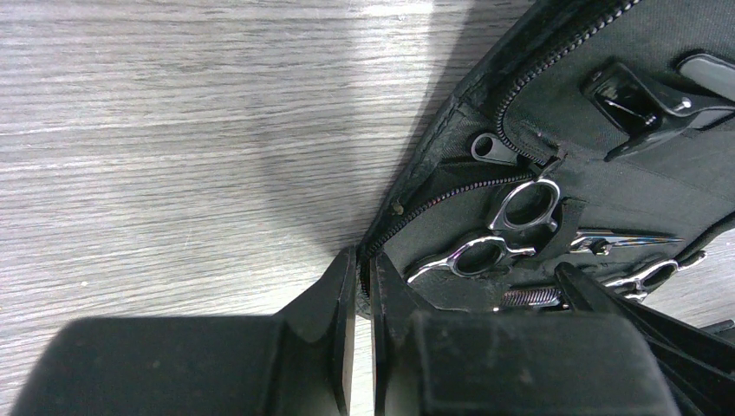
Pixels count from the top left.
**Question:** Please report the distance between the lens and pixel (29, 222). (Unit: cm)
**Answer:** 10.4 centimetres from the camera.

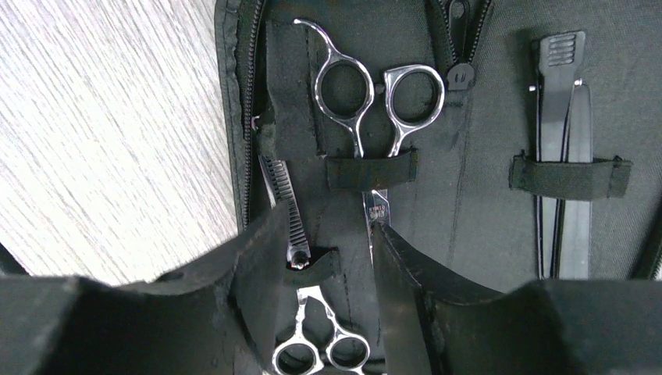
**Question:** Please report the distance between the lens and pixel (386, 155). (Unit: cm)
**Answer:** 15.4 centimetres from the camera.

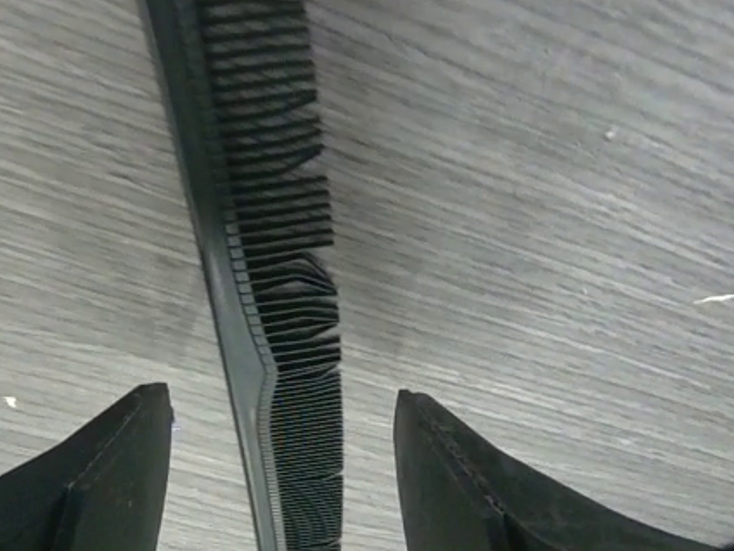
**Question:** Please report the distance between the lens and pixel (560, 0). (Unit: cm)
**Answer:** 12.0 centimetres from the camera.

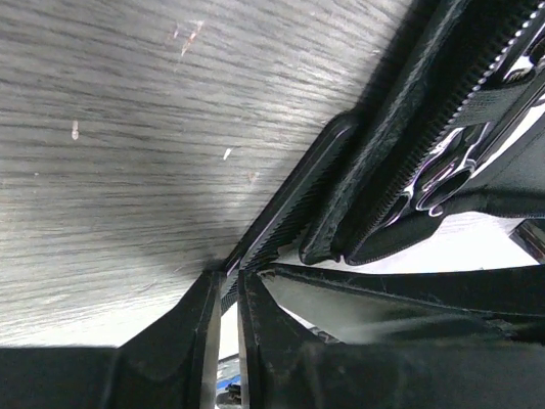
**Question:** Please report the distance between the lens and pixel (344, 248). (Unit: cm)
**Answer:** 15.4 centimetres from the camera.

